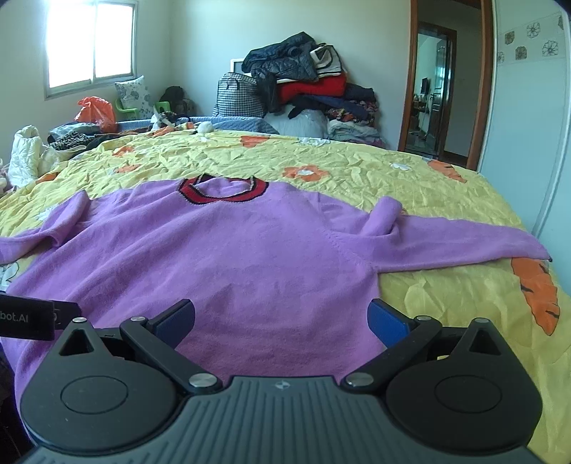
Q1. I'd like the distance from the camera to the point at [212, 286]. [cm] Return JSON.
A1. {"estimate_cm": 24.4}

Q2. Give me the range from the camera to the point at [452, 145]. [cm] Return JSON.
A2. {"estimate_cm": 327.2}

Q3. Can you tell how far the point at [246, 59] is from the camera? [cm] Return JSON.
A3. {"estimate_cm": 209.1}

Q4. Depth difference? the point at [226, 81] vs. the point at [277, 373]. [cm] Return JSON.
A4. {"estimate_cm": 166.9}

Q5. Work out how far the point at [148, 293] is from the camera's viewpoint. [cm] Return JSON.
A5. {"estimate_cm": 23.0}

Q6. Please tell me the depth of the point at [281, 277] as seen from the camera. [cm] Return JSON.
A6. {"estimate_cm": 26.0}

